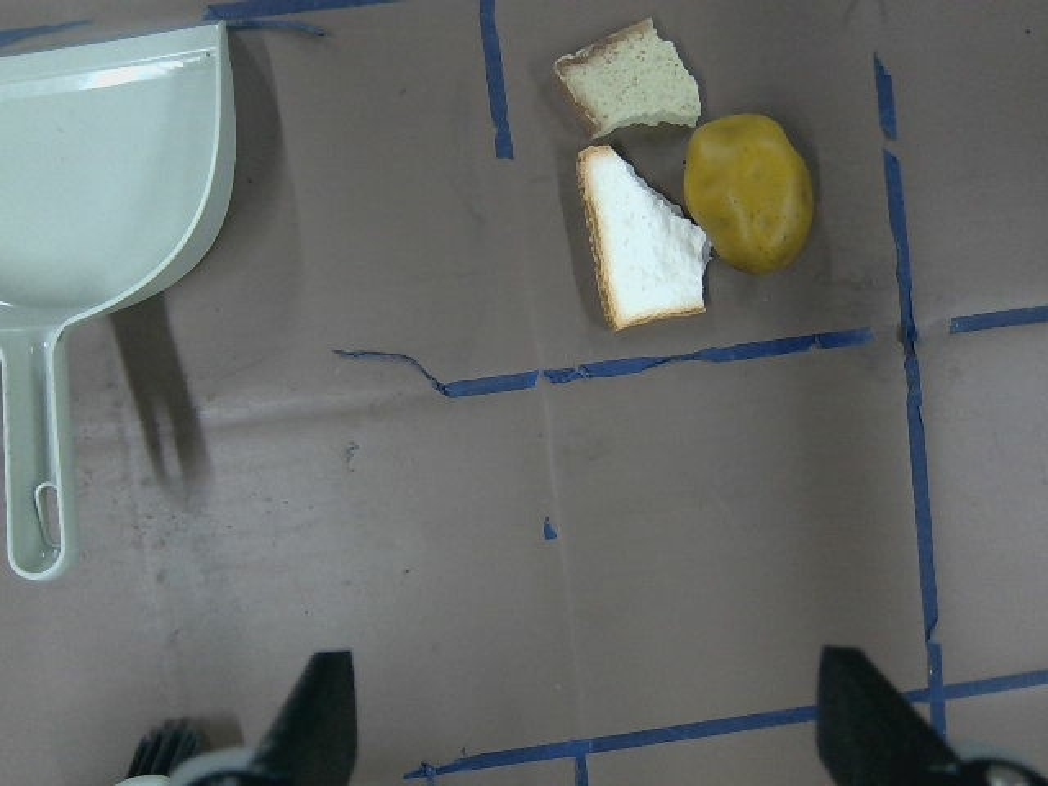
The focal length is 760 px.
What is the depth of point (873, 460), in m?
0.484
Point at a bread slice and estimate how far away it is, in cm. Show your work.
Location: (649, 252)
Endpoints: (589, 241), (689, 222)
Span in the image = sqrt((689 - 589)^2 + (241 - 222)^2) = 102 px
True span: about 6.0 cm
Depth = focal length * true span / span in the image = 760 * 6.0 / 102 = 44.7 cm
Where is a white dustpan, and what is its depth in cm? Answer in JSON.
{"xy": [118, 146], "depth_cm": 44.7}
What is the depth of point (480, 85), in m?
0.456
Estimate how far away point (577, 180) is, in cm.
46.2
